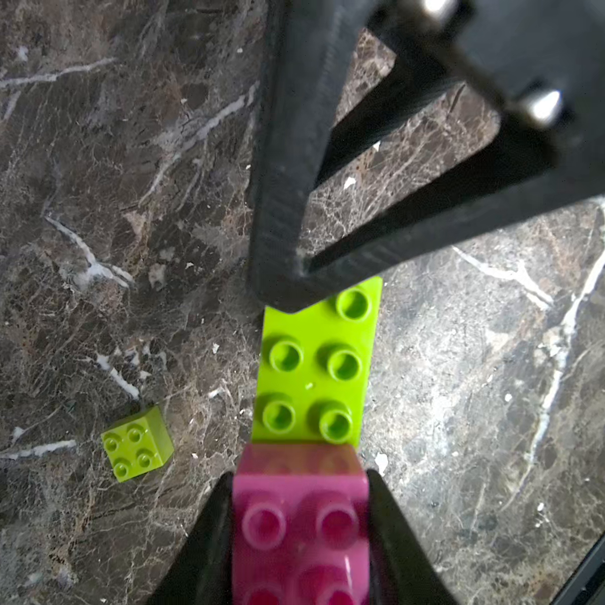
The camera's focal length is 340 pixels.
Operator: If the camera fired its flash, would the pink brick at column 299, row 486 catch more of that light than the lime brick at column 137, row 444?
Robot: yes
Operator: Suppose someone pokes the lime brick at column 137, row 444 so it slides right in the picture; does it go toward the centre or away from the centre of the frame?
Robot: toward the centre
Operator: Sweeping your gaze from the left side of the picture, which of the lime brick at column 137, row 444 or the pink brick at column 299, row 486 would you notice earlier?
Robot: the lime brick
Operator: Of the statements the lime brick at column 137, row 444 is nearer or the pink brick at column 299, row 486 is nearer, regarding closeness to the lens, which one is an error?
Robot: the lime brick is nearer
